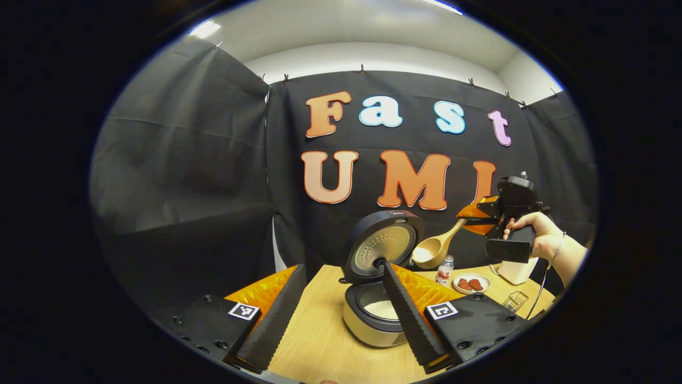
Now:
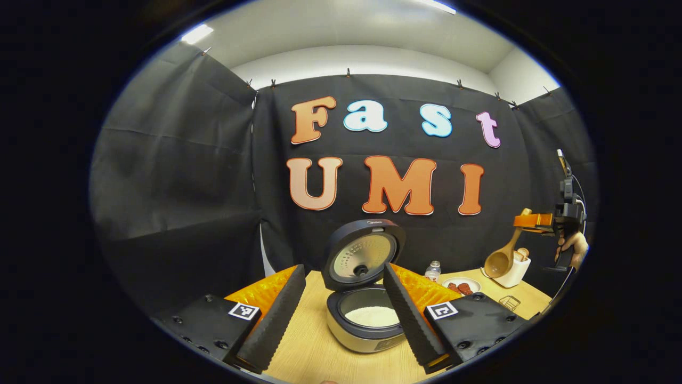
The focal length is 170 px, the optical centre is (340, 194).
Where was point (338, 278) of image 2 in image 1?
[357, 271]
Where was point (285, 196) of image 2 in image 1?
[299, 189]
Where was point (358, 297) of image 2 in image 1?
[378, 290]
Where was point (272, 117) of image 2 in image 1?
[286, 111]
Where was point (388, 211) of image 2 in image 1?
[402, 205]
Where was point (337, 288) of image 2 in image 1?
[355, 281]
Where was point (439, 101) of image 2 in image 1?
[452, 98]
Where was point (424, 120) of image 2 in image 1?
[438, 117]
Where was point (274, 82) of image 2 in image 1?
[286, 77]
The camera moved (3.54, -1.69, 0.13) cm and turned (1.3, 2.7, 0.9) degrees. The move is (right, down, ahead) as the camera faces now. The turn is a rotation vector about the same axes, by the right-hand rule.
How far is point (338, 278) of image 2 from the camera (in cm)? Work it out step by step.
Same point in image 1: (357, 271)
Lens distortion: too large to triangulate
Depth by eye ≈ 39.4 cm
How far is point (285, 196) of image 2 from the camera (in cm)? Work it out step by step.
Same point in image 1: (299, 189)
Lens distortion: small
Without the rotation = (299, 189) rotated by (-1.3, -2.7, -0.9) degrees = (290, 194)
Parallax in x = 290 - 285 = 5 px, too small to triangulate
Depth by eye ≈ 94.4 cm
